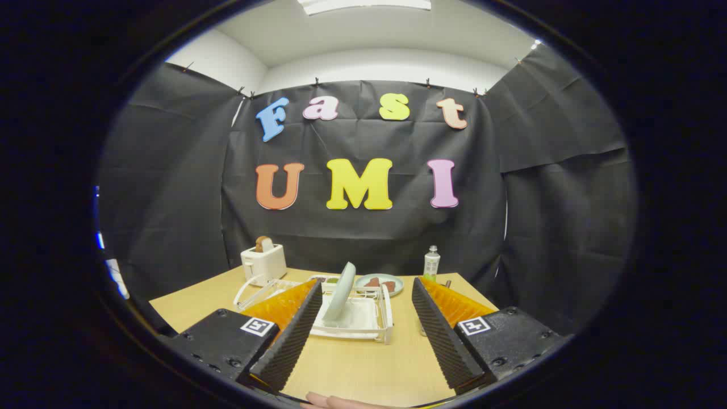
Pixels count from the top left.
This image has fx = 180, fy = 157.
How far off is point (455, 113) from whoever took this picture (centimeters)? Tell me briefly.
Point (455, 113) has a depth from the camera of 93.4 centimeters.
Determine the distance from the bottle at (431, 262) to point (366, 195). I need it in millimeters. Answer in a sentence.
The distance of the bottle at (431, 262) from point (366, 195) is about 502 millimeters.
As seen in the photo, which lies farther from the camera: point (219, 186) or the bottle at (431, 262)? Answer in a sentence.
Between point (219, 186) and the bottle at (431, 262), the one lying at greater depth is point (219, 186).
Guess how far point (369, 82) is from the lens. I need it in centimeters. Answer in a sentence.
In this image, the depth of point (369, 82) is roughly 92.6 centimeters.
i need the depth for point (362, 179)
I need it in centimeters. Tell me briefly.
Point (362, 179) sits 93.5 centimeters from the camera.
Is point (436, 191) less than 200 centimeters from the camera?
yes
